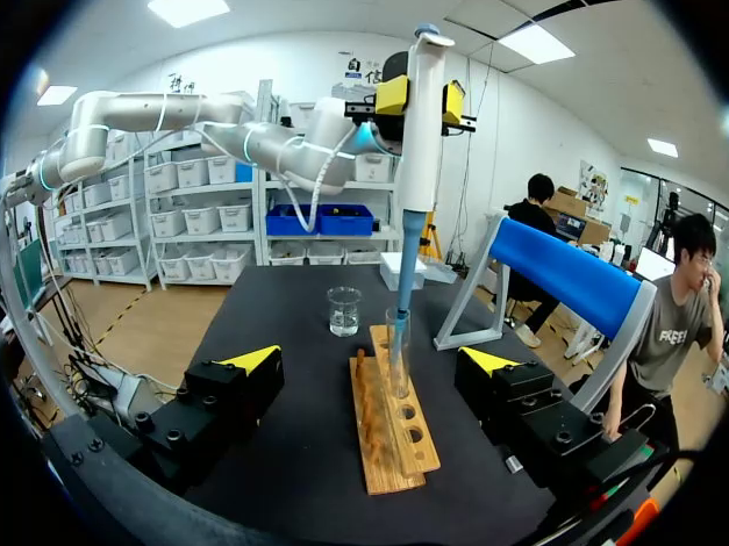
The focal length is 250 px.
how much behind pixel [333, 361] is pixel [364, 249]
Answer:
The extra depth of pixel [364, 249] over pixel [333, 361] is 2.04 m.
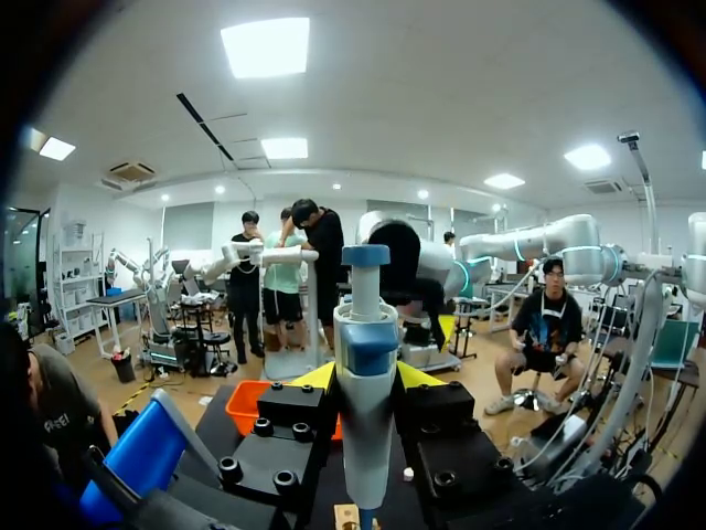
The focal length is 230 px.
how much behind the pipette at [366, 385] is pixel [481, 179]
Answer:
The extra depth of pixel [481, 179] over the pipette at [366, 385] is 3.62 m.
